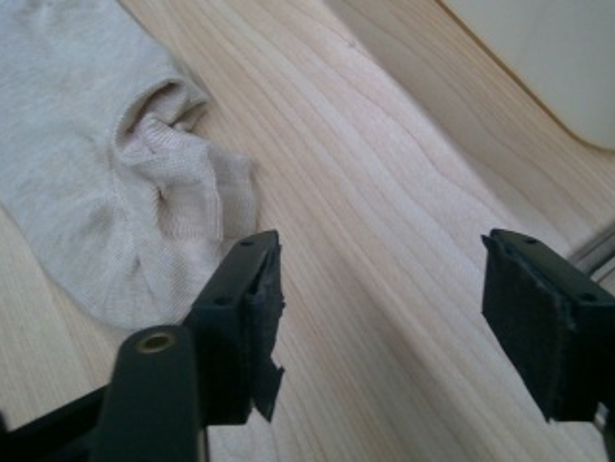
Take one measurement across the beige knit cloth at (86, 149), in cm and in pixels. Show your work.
Physical size ≈ 8.9 cm
Opposite edges: (4, 203), (193, 80)
Size in pixels = √((193 − 4)² + (203 − 80)²) = 225 px
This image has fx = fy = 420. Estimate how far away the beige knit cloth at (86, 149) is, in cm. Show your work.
Depth = focal length × physical size / size in pixels = 420 × 8.9 / 225 = 16.6 cm
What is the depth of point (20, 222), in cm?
16.0
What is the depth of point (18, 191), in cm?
16.4
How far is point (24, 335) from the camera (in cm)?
14.6
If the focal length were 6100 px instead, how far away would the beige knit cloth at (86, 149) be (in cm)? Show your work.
Depth = focal length × physical size / size in pixels = 6100 × 8.9 / 225 = 241.3 cm
